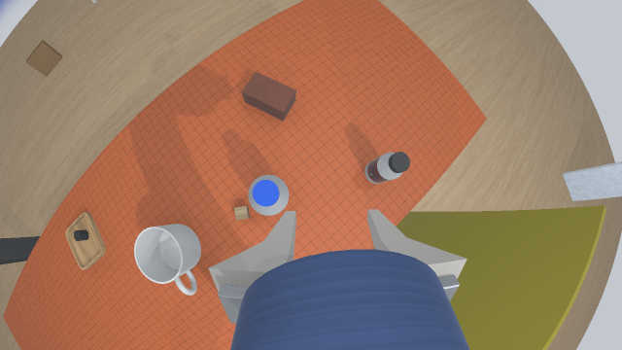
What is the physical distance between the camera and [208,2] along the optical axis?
146.4cm

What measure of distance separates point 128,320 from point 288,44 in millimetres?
669

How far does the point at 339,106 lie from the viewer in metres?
0.458

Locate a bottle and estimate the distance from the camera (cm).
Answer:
[268,194], 27.4 cm

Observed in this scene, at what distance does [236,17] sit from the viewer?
4.805ft

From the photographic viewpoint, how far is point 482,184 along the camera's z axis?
1490mm

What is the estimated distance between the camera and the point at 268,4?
4.933 feet

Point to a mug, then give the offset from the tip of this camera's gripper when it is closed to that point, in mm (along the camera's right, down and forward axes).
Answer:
[165,254], offset (-276, 122, 246)

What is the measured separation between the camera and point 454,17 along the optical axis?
66.87 inches

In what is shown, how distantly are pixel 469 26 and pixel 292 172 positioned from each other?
95.18 inches

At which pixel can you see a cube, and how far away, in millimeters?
(242, 213), 394 millimeters

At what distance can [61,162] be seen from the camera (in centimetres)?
119.2

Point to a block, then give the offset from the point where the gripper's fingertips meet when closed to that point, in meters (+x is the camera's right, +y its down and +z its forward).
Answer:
(269, 95), offset (-0.081, -0.155, 0.262)

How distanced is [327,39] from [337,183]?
306 millimetres

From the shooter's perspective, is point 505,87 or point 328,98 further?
point 505,87

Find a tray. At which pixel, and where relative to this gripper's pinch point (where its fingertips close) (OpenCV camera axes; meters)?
(87, 247), offset (-0.486, 0.131, 0.224)

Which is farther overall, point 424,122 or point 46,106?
point 46,106

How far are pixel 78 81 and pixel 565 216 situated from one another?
2.803m

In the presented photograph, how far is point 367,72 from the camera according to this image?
1.559 ft

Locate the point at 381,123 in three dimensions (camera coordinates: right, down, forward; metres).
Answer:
(0.136, -0.099, 0.462)

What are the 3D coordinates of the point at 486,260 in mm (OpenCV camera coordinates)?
(492, 239, 550)

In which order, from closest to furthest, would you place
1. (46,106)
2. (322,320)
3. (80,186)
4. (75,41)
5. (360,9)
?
(322,320) → (80,186) → (360,9) → (46,106) → (75,41)
